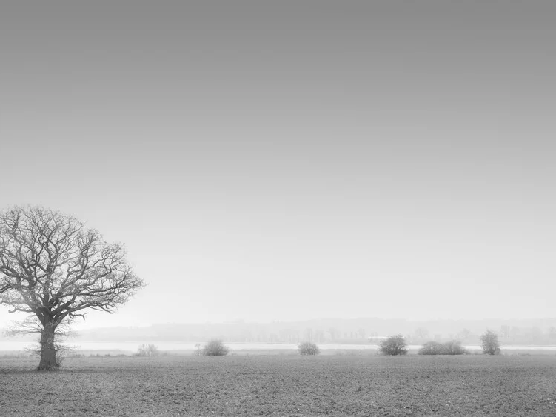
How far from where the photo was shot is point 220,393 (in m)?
30.2

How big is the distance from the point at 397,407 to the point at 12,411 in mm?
19139

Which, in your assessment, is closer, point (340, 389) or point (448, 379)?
point (340, 389)

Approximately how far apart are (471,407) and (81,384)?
22471 mm

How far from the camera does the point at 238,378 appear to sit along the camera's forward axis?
38243mm

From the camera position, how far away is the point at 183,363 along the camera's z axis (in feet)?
183

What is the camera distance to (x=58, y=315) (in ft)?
135

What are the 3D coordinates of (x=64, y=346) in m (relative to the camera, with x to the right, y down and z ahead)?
(-17.48, 11.29, 41.74)

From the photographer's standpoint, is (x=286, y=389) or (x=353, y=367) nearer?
(x=286, y=389)

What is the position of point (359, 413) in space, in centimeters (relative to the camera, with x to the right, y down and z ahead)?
(402, 1017, 2597)

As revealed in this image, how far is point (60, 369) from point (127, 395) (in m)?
16.1

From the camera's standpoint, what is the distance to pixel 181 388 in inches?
1246

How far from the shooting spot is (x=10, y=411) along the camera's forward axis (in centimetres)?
2408

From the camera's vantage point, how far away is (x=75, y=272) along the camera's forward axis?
41265 mm

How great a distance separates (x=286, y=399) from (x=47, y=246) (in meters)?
23.8

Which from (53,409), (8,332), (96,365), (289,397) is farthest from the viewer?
(96,365)

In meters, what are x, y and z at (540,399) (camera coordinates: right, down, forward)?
(14.57, 10.65, 29.70)

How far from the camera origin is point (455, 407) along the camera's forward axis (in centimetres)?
2744

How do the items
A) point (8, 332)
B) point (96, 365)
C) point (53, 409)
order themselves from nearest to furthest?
point (53, 409)
point (8, 332)
point (96, 365)

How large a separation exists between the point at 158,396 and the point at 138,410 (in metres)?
3.60

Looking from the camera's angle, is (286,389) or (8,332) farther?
(8,332)

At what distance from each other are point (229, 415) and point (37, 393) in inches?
442

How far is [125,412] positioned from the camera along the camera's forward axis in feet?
81.4
